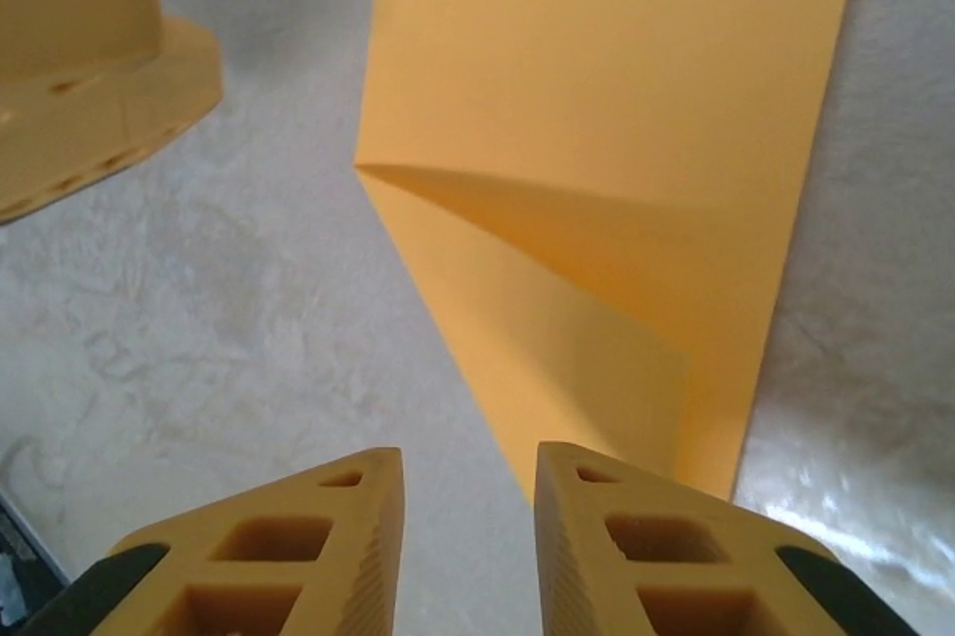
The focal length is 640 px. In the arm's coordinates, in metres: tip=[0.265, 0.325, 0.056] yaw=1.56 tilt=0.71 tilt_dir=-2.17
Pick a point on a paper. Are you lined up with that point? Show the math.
Paper: pixel (605, 34)
Where the gripper would land, going straight down: (595, 396)
Offset right in the image ≈ 0.002 m
Offset up in the image ≈ 0.070 m
Image right, in the arm's axes = (cos(yaw), sin(yaw)) = (cos(1.56), sin(1.56)) = (0.011, 1.000)
Image up, in the arm's axes = (-sin(yaw), cos(yaw)) = (-1.000, 0.011)
Move = offset right * image right + offset up * image up = 0.002 * (0.011, 1.000) + 0.070 * (-1.000, 0.011) = (-0.070, 0.003) m
New position = tip + move = (0.265, 0.325) + (-0.070, 0.003) = (0.195, 0.328) m
Distance to move = sqrt((-0.070)^2 + 0.003^2) = 0.070 m
Lined up (within 0.02 m)? 0.070 >= 0.02, so no
